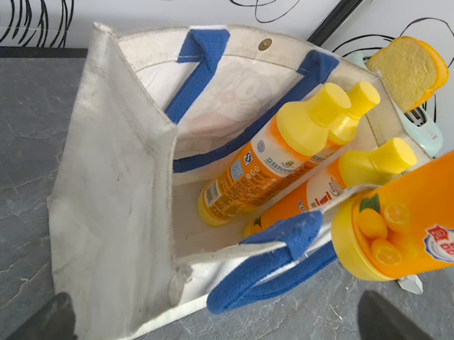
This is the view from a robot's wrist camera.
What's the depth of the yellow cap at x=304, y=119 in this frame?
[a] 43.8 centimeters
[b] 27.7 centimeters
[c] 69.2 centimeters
b
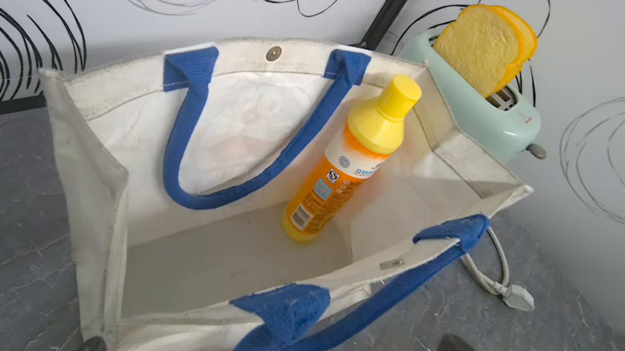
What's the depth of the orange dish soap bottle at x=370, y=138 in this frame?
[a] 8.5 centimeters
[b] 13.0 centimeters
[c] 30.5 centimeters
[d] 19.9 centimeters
c
